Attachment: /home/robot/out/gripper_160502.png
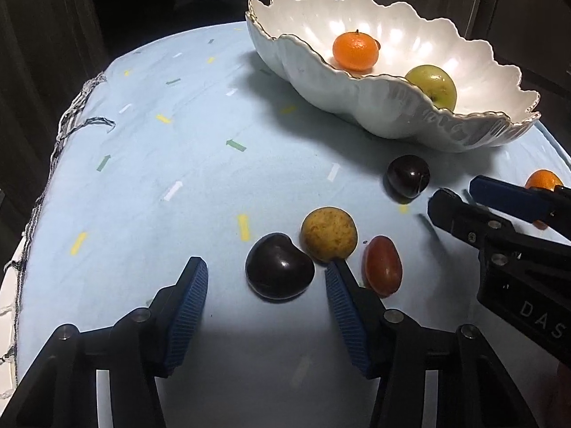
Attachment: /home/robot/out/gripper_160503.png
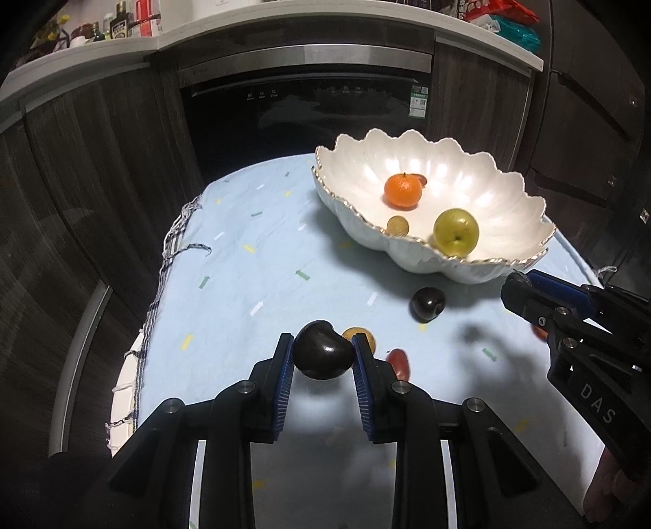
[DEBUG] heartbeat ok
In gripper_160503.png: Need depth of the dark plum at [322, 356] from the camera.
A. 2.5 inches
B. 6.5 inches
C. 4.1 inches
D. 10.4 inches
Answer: C
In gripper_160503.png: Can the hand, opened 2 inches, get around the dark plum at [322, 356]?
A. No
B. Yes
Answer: B
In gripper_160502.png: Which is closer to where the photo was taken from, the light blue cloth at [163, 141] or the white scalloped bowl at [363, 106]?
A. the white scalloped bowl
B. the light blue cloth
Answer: A
